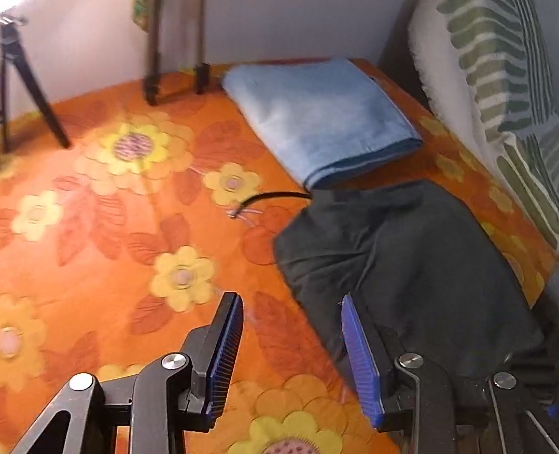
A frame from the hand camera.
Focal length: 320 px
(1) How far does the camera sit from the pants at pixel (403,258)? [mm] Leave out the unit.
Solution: 311
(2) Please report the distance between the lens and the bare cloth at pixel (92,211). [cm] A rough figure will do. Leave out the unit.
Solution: 32
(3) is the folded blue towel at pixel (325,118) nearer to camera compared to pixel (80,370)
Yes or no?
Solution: No.
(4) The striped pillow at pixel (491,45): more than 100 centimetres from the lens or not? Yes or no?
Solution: No.
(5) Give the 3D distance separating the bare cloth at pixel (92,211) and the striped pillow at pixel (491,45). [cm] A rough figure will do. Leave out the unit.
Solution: 75
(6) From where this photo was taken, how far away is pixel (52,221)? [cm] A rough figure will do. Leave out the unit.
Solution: 30
